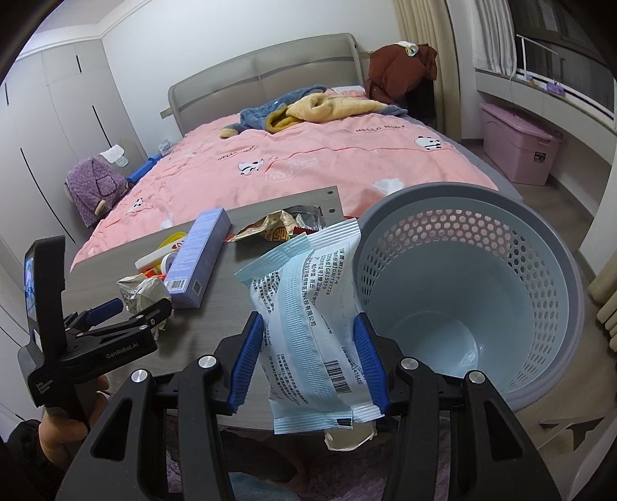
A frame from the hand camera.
How far is the point at (193, 228) from where the picture was taken? Reply in plain English.
From where the picture was taken, the point at (193, 228) is about 30.0 cm away.
camera to the point at (436, 350) distance pls
Reply in plain English.
The point at (436, 350) lies at roughly 32.8 cm from the camera.
Of the two, the point at (230, 260) and the point at (338, 289), which one is farther back? Reply in plain English.
For the point at (230, 260) versus the point at (338, 289), the deeper object is the point at (230, 260).
